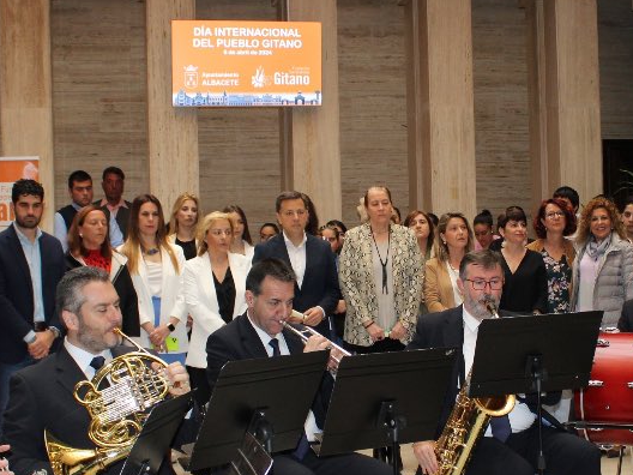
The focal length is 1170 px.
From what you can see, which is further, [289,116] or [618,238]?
[289,116]

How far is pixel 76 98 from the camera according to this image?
15268 mm

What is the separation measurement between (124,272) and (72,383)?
3202 mm

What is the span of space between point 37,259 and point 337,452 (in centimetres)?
367

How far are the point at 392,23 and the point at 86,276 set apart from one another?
1203cm

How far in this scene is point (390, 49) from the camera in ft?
52.3

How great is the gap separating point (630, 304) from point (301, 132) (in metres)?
6.61

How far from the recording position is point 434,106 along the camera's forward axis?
12.8 metres

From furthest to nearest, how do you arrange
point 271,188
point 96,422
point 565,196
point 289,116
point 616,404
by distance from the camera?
1. point 271,188
2. point 289,116
3. point 565,196
4. point 616,404
5. point 96,422

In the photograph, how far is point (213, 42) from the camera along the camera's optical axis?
12.6 meters

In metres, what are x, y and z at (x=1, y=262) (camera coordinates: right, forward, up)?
(-1.86, 7.14, -0.15)

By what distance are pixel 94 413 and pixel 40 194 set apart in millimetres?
3361

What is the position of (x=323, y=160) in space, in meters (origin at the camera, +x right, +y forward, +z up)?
(0.08, 12.61, 0.83)

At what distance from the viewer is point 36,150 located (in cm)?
1222

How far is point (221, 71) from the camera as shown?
1257 cm

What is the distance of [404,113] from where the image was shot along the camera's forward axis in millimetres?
15911

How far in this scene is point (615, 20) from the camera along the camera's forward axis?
16230mm

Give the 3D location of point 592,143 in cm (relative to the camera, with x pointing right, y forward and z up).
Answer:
(311, 1300, 107)

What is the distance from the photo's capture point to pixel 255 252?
767 centimetres

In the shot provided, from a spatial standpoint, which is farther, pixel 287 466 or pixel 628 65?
pixel 628 65

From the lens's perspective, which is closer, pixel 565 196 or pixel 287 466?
pixel 287 466

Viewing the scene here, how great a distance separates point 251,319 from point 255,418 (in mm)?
1195

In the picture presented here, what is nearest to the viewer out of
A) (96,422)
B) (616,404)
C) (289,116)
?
(96,422)
